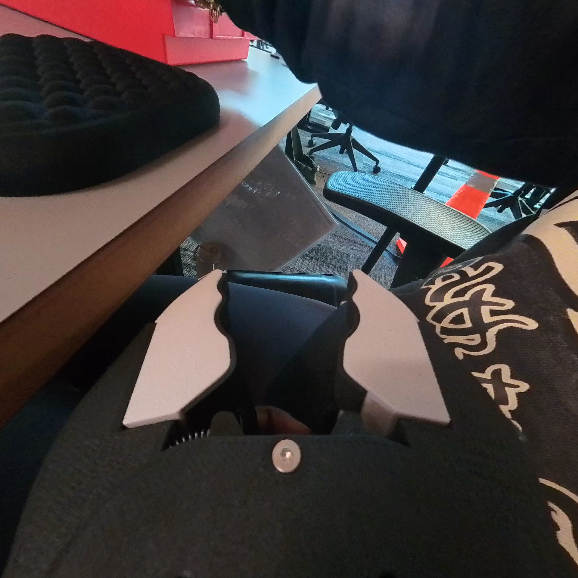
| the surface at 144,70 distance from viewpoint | 16.1cm |
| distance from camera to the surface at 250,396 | 17.9cm |
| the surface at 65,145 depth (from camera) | 9.6cm |
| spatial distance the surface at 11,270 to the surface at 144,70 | 16.5cm |
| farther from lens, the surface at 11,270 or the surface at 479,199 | The surface at 479,199 |
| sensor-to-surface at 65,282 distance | 7.8cm |
